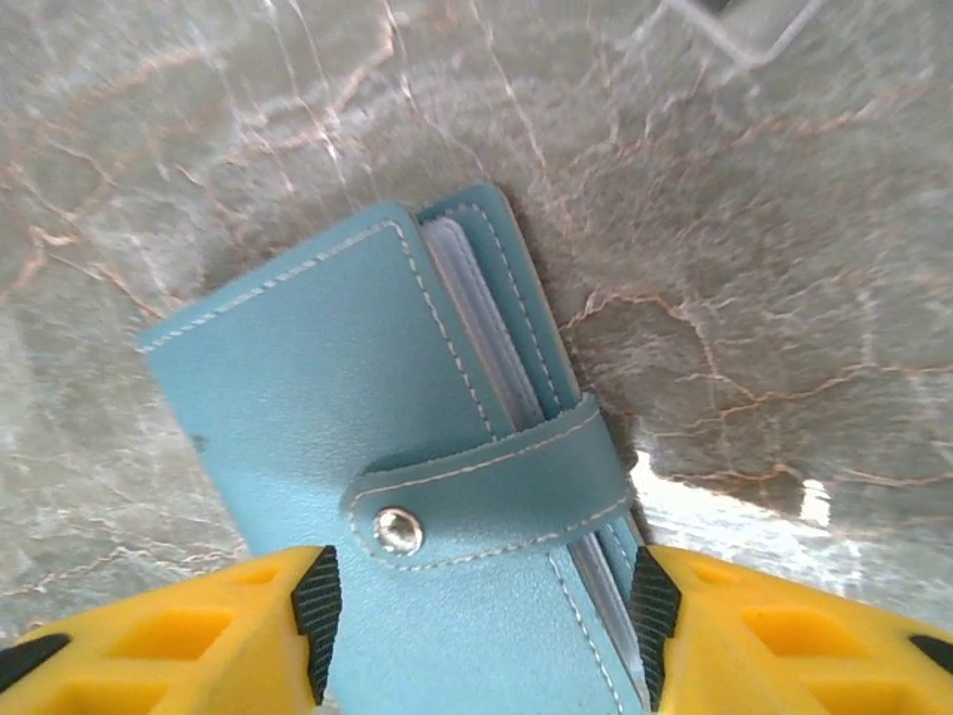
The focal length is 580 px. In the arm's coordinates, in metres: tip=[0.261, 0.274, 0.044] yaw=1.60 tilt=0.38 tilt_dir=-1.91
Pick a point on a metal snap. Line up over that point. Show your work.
Metal snap: at (396, 528)
Spot straight below the gripper: (501, 542)
Error right in the picture ≈ -0.018 m
Error up in the picture ≈ 0.001 m
Picture right, in the arm's axes = (cos(yaw), sin(yaw)) = (cos(1.60), sin(1.60)) = (-0.029, 1.000)
Picture up, in the arm's axes = (-sin(yaw), cos(yaw)) = (-1.000, -0.029)
Move = error right × picture right + error up × picture up = -0.018 × (-0.029, 1.000) + 0.001 × (-1.000, -0.029) = (0.000, -0.018) m
Target = tip + move = (0.261, 0.274) + (0.000, -0.018) = (0.261, 0.256) m
Length of the move = √(0.000² + (-0.018)²) = 0.018 m
Lined up before moving (within 0.02 m)? 0.018 < 0.02, so yes
